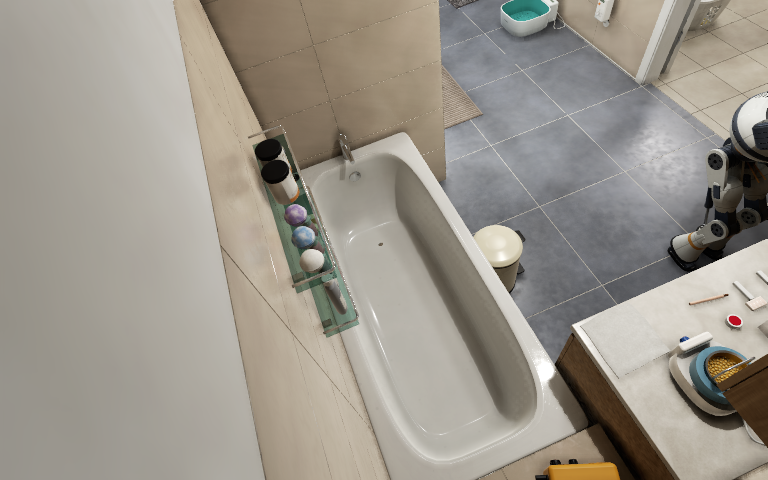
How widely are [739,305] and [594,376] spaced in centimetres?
50.5

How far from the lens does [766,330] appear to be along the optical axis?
4.330 ft

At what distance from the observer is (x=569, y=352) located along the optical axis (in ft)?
5.049

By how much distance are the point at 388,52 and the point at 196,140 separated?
5.229ft

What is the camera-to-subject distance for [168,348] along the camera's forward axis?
33.9 cm

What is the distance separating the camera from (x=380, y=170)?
2.506m

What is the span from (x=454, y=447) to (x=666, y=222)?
5.860 ft

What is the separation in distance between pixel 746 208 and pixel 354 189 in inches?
75.86

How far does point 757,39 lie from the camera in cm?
328.8

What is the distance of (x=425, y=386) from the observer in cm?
209.7

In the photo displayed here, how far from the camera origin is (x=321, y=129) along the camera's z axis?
2.282m

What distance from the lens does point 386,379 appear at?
2086 mm

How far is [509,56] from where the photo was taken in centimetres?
359.9

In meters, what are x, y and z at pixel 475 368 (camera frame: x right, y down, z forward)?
(0.438, 0.615, 2.109)

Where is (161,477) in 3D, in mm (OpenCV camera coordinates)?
(-135, 144, 266)

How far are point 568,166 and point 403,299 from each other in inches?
57.07

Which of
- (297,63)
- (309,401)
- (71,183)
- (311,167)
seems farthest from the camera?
(311,167)

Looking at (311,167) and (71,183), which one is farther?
(311,167)

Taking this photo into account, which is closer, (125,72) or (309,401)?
(125,72)

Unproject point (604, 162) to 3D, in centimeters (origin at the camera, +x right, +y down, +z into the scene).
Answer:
(142.7, -50.2, 285.0)

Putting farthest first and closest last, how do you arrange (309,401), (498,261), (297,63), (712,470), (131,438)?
(498,261)
(297,63)
(712,470)
(309,401)
(131,438)

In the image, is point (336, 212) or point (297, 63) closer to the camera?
point (297, 63)

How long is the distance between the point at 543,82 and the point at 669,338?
252.2cm
